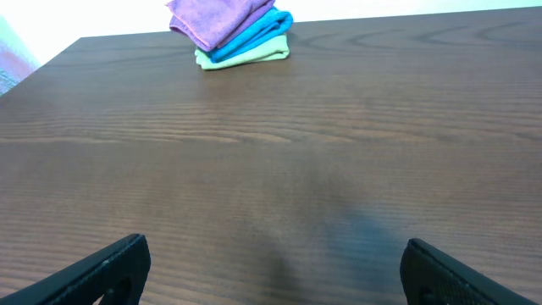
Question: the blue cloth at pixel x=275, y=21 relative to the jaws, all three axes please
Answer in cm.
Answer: right by 0.4, up by 6.8 and forward by 41.9

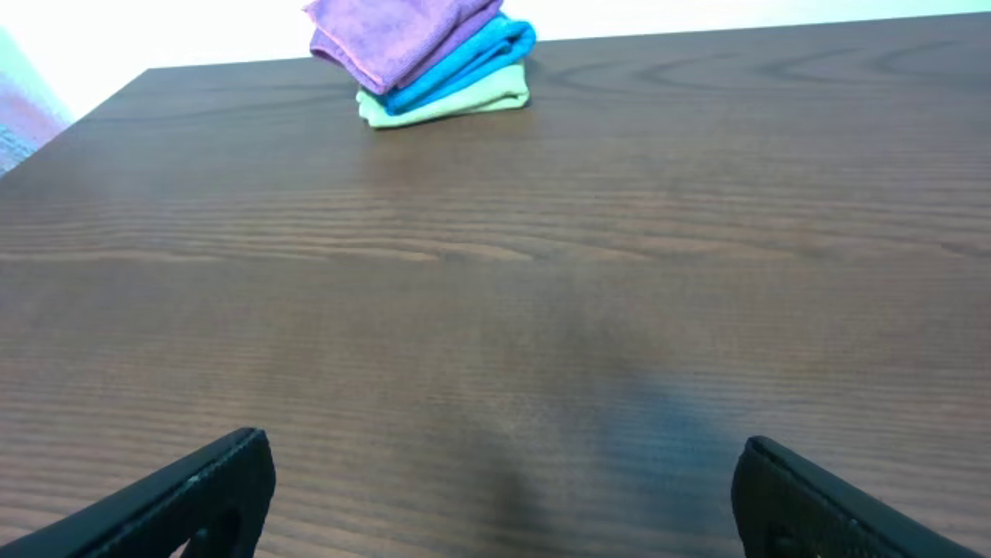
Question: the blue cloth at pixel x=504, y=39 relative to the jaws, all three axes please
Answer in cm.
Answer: right by 0.4, up by 6.8 and forward by 41.9

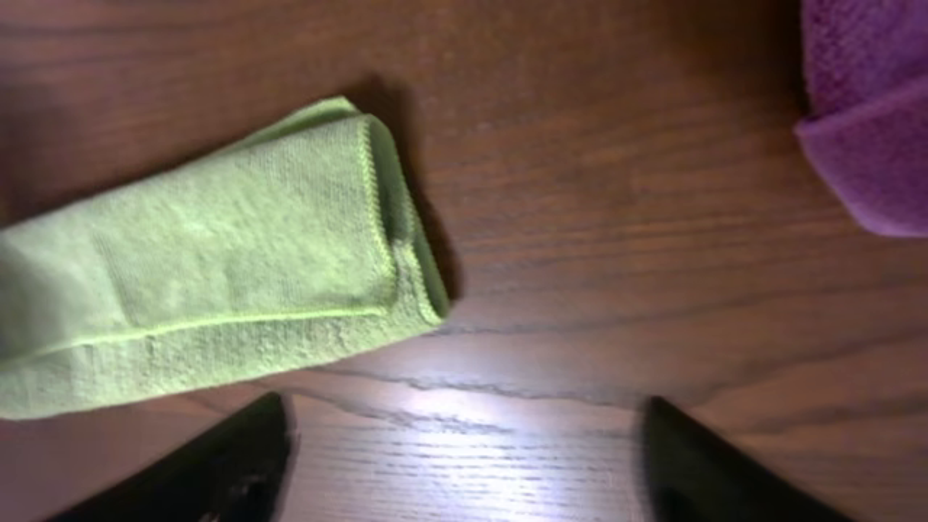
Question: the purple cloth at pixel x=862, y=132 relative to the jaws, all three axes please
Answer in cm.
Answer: right by 11.1, up by 4.9 and forward by 6.0

